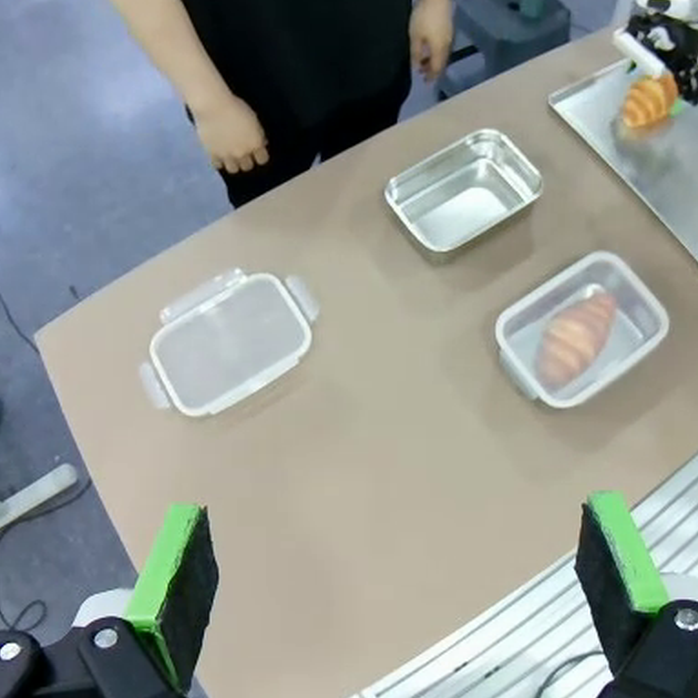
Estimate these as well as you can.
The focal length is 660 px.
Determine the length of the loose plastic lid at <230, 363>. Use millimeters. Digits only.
226
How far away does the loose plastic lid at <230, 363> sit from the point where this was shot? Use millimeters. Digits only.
780
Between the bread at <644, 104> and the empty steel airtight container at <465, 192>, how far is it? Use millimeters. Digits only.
307
